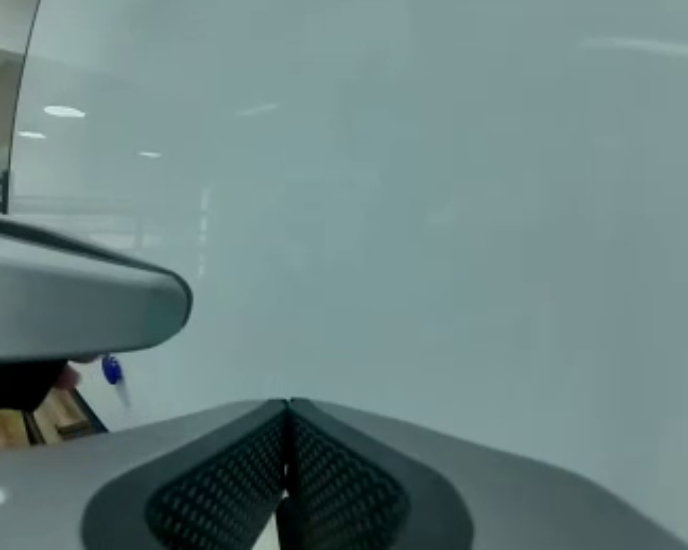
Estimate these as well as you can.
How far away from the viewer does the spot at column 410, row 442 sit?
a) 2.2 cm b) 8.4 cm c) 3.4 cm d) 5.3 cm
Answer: b)
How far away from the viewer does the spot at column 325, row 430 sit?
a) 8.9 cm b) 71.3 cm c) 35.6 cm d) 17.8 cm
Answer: a)
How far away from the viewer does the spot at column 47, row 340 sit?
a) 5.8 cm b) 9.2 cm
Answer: a)
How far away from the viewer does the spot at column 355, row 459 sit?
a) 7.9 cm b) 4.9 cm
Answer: a)
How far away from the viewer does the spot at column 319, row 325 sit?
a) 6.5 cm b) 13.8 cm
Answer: b)
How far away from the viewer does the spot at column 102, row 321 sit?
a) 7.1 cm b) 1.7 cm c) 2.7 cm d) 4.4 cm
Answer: a)
